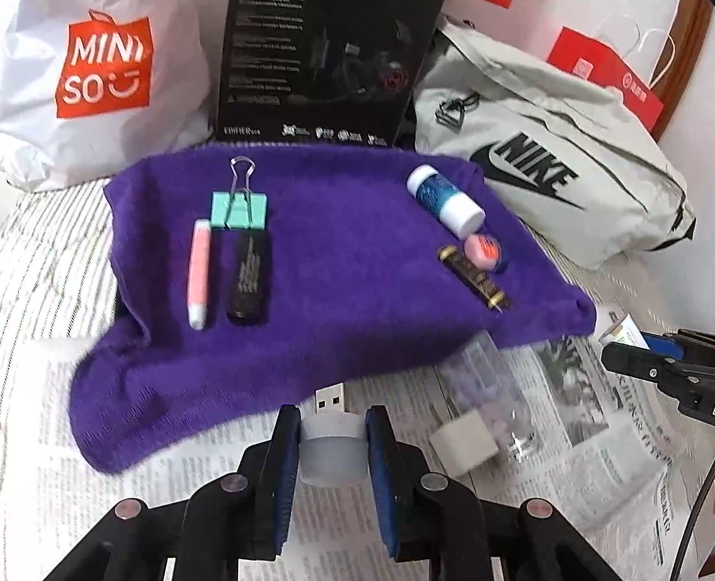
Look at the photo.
need distance the spot at column 172, row 424 to the spot at column 147, row 441
Measure in cm. Leave out the unit.

1.7

Need the closer of the black stick at column 248, row 279 and the brown tube at column 474, row 278 to the camera.

black stick

For this photo, is the blue-and-white bottle at column 445, row 200 or the green binder clip at column 239, row 207 closer to the camera?

green binder clip

Guess how far the pink pen at column 200, row 272 is from the lens. Measure in cm. Leave out the unit.

20.0

